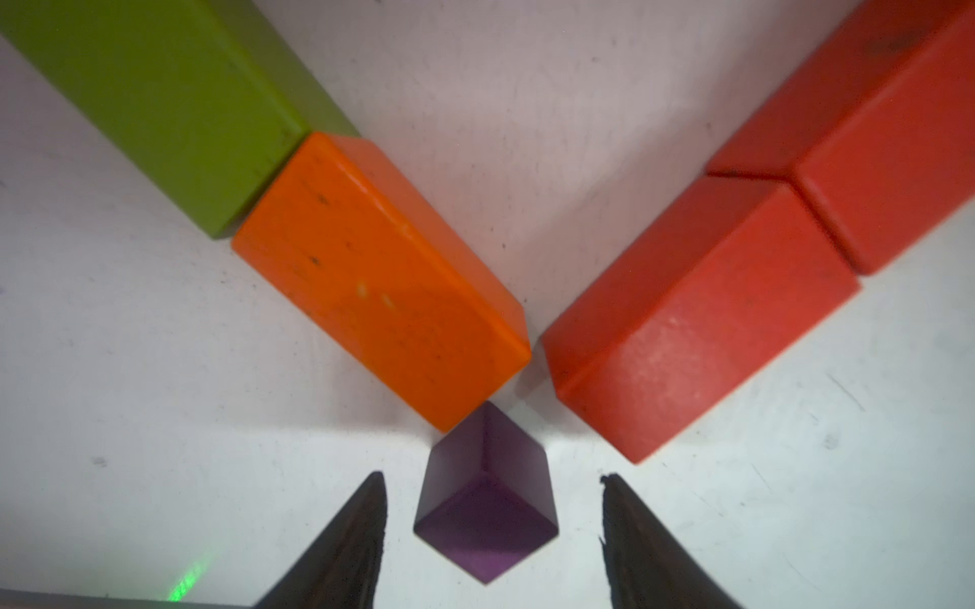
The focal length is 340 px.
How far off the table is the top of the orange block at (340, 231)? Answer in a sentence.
It reaches 2.9 centimeters.
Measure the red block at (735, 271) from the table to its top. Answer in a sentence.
It's 2.8 centimeters tall.
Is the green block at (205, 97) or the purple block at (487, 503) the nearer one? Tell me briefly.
Closer: the green block
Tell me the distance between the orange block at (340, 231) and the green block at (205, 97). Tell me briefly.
Estimated: 2.9 centimeters.
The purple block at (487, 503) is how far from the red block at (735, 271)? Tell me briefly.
Estimated: 7.5 centimeters.
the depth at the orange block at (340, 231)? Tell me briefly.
6.6 centimeters.
